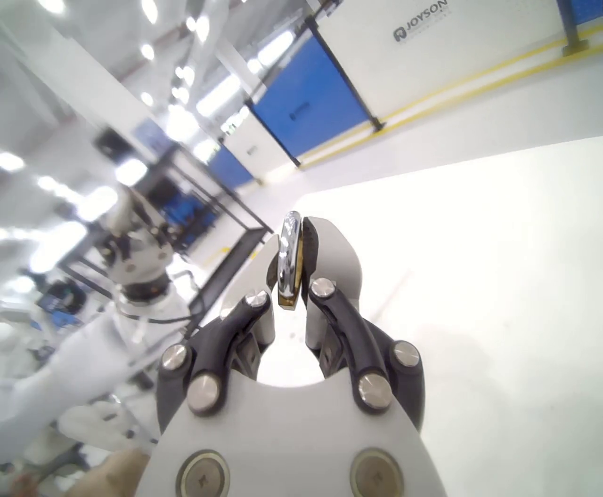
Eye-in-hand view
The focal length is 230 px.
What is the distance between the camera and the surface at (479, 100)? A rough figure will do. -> 1.4 m
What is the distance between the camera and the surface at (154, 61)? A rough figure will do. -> 3.6 m
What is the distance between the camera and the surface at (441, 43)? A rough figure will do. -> 1.5 m
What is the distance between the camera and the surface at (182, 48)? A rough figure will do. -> 3.6 m
